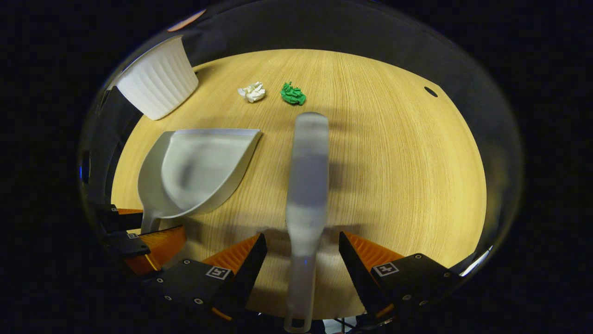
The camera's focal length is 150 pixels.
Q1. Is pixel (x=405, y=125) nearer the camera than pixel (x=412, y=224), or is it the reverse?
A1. pixel (x=412, y=224)

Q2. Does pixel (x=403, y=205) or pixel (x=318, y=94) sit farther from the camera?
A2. pixel (x=318, y=94)

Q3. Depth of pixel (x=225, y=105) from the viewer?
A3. roughly 9.1 inches

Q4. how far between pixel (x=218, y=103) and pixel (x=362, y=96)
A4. roughly 10.8 inches

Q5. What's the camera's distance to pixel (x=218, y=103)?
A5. roughly 9.3 inches

